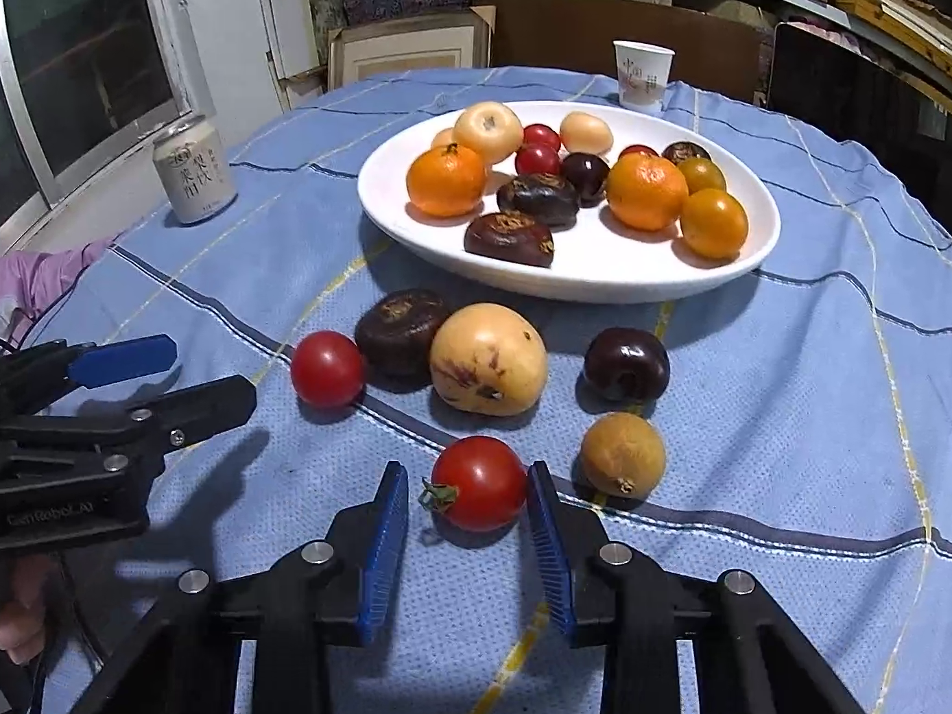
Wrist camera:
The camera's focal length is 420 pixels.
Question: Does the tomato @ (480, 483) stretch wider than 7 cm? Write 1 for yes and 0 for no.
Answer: 0

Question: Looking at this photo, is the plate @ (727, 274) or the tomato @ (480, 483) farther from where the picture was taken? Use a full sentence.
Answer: Checking the plate @ (727, 274) against the tomato @ (480, 483), the farther from the camera turns out to be the plate.

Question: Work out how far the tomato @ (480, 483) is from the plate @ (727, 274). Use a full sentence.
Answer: The distance from the tomato @ (480, 483) to the plate @ (727, 274) is 13 cm.

